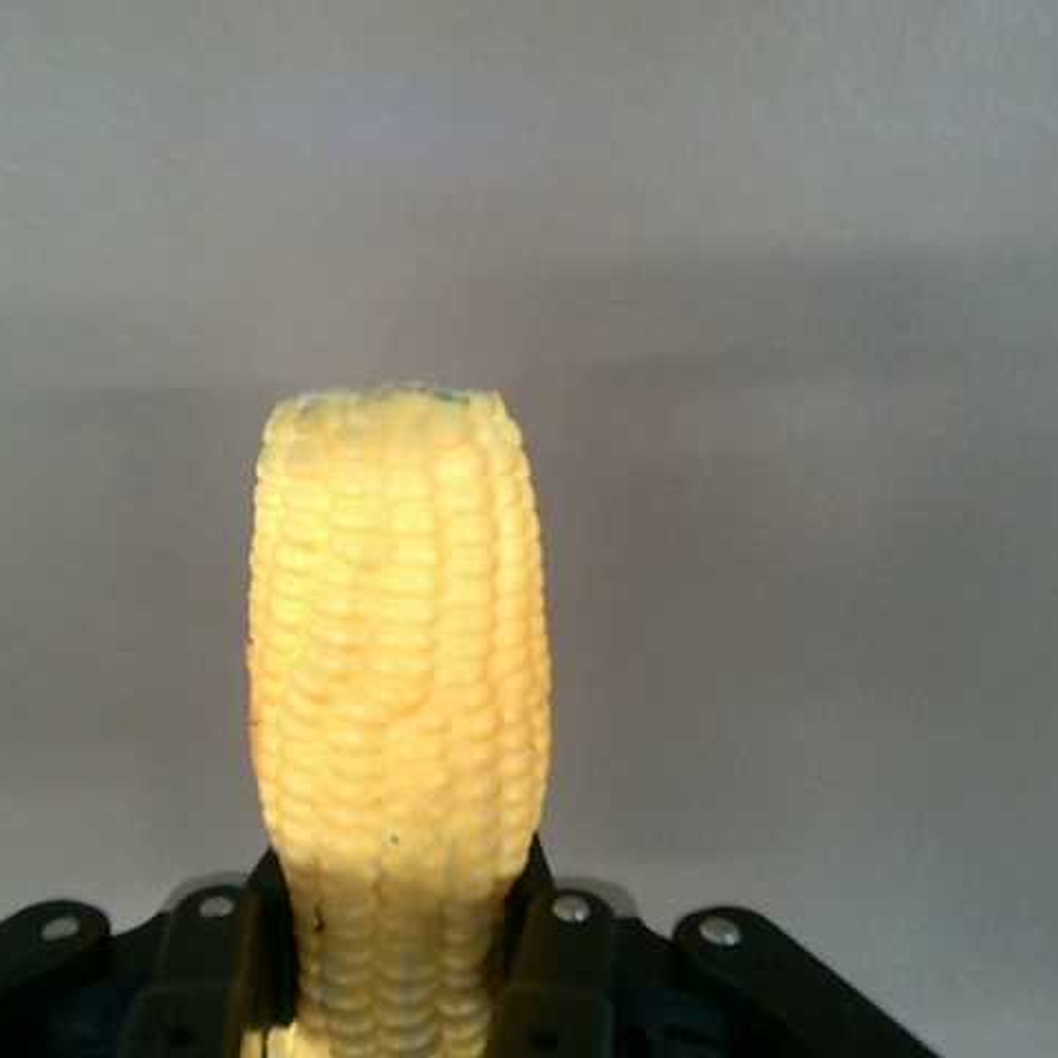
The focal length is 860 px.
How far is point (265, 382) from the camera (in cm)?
21.7
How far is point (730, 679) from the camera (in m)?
0.254
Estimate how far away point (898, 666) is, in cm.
25.5
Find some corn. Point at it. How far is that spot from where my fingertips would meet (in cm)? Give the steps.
Where the fingertips would meet: pixel (418, 843), depth ≈ 16.4 cm
Corn: pixel (397, 629), depth ≈ 11.2 cm
Ahead = object depth - fingertip depth = 11.2 - 16.4 = -5.2 cm
Right of the fingertips ≈ 0.1 cm
Down from the fingertips ≈ -4.7 cm
Distance = √(ahead² + right² + down²) = √((-5.2)² + 0.1² + (-4.7)²) = 7.0 cm
